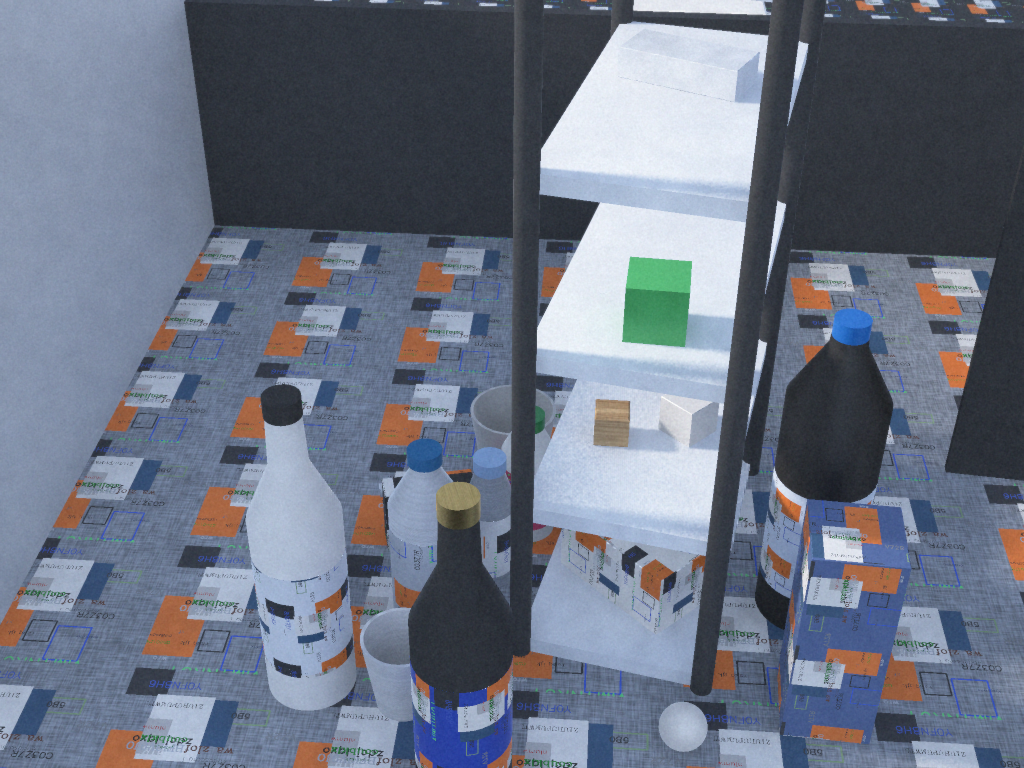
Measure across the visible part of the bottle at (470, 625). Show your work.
True span ≈ 7.4 cm
Edges: (408, 625), (512, 625)
Span in the image = 512 − 408 = 104 px
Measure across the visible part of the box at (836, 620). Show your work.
True span ≈ 8.6 cm
Edges: (788, 612), (896, 630)
Span in the image = √((896 − 788)² + (630 − 612)²) = 109 px
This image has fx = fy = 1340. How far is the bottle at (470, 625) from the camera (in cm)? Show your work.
Distance from the camera = focal length × true span / span in the image = 1340 × 7.4 / 104 = 95.3 cm
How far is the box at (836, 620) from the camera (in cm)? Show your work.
Distance from the camera = focal length × true span / span in the image = 1340 × 8.6 / 109 = 105.7 cm
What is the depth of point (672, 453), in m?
1.16
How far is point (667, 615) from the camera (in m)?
1.19
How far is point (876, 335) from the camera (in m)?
1.62
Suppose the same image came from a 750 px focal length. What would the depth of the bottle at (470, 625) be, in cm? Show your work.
Distance from the camera = focal length × true span / span in the image = 750 × 7.4 / 104 = 53.4 cm
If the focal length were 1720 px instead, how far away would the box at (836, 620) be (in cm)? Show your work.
Distance from the camera = focal length × true span / span in the image = 1720 × 8.6 / 109 = 135.7 cm
